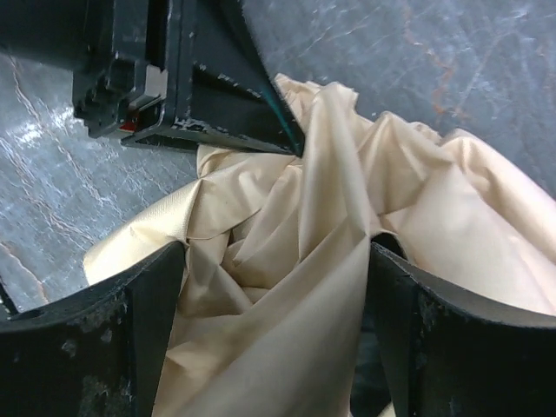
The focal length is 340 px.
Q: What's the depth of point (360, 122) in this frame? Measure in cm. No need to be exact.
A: roughly 19cm
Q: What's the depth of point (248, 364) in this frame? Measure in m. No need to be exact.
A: roughly 0.11m
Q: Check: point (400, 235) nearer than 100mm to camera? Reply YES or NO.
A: NO
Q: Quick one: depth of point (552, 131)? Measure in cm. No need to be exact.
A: roughly 24cm
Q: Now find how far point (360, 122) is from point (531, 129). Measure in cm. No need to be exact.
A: roughly 14cm
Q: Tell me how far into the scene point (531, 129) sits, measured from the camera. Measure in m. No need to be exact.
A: roughly 0.24m
